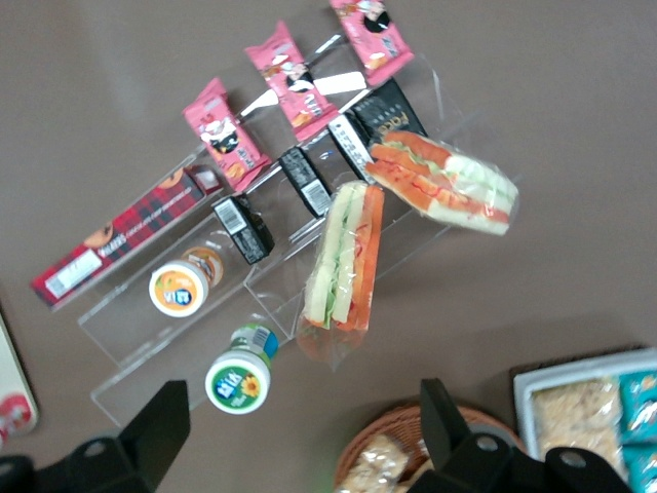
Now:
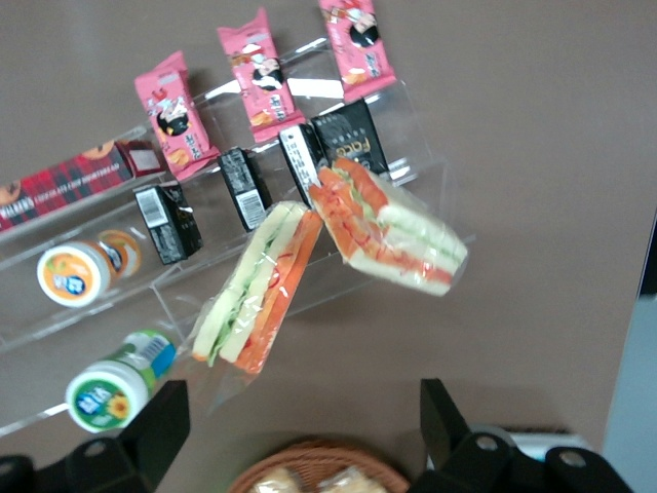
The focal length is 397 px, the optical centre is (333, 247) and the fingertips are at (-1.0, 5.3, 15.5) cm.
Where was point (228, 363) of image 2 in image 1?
[339, 325]
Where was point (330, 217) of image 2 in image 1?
[396, 183]
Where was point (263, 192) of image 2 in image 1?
[323, 181]
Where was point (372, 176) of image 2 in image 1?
[425, 139]
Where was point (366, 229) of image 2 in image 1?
[435, 182]
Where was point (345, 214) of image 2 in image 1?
[410, 176]
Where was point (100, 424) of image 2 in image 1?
[237, 405]
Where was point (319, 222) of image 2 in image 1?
[381, 193]
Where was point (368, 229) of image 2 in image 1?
[437, 182]
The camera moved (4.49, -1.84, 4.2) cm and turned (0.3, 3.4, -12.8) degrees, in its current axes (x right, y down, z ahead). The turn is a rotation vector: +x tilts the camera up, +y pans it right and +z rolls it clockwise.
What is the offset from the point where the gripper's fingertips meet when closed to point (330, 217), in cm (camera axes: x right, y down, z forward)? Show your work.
Match in image 1: (396, 183)
Lens distortion: small
Without the rotation = (396, 183) rotated by (-0.3, -3.4, 12.8) degrees = (384, 198)
Shift in x = 384 - 330 = 54 px
Pixels from centre = 384 - 333 = 51 px
Depth = (focal length · move right - pixels from centre · move ahead) / shift = (397 · 4.49 - 51 · 4.2) / 54 = (1782.53 - 214.2) / 54 = 1568.33 / 54 = 29.0 cm
Right of the camera = (x - centre x) · depth / focal length = (330 - 333) · 29.0 / 397 = -0.2 cm
Down from the camera = (y - centre y) · depth / focal length = (217 - 247) · 29.0 / 397 = -2.2 cm
From the fingertips = (right, down, depth) - fingertips = (-0.2, -2.2, 29.0) - (-1.0, 5.3, 15.5) = (0.8, -7.5, 13.5) cm
Between the fingers? no
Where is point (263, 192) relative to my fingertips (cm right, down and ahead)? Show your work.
Match in image 1: (323, 181)
Lens distortion: small
Without the rotation = (323, 181) rotated by (-0.3, -3.4, 12.8) degrees = (314, 180)
Shift in x = 314 - 263 = 51 px
Pixels from centre = 314 - 333 = -19 px
Depth = (focal length · move right - pixels from centre · move ahead) / shift = (397 · 4.49 - (-19) · 4.2) / 51 = (1782.53 - (-79.8)) / 51 = 1862.33 / 51 = 36.5 cm
Right of the camera = (x - centre x) · depth / focal length = (263 - 333) · 36.5 / 397 = -6.4 cm
Down from the camera = (y - centre y) · depth / focal length = (192 - 247) · 36.5 / 397 = -5.1 cm
From the fingertips = (right, down, depth) - fingertips = (-6.4, -5.1, 36.5) - (-1.0, 5.3, 15.5) = (-5.4, -10.4, 21.0) cm
Between the fingers? no
